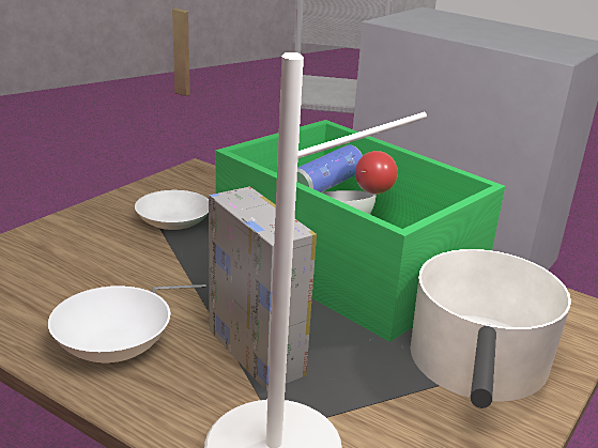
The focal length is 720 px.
estimated depth of the box at (251, 282)	34.5 in
depth reading for the bowl at (109, 323)	40.0 in
camera range to pixel (134, 232)	50.0 in
